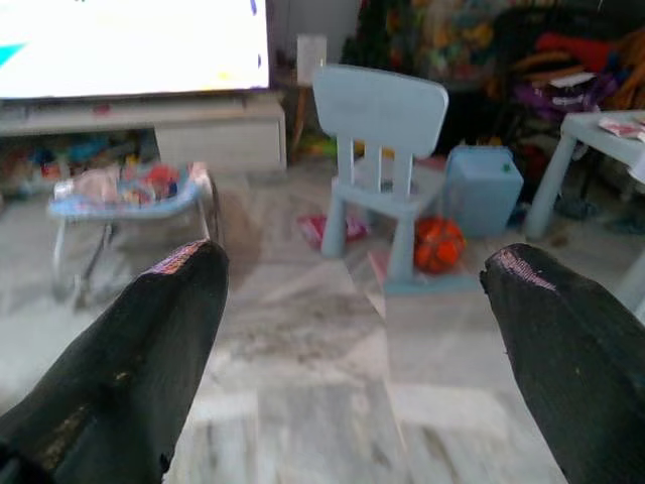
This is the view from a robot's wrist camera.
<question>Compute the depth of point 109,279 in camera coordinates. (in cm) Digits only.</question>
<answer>127.8</answer>
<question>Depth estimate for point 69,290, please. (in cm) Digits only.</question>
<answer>123.8</answer>
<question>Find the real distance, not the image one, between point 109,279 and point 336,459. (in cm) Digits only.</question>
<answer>88.8</answer>
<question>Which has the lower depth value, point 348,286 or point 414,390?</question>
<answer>point 414,390</answer>
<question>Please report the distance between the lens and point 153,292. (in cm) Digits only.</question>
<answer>7.0</answer>
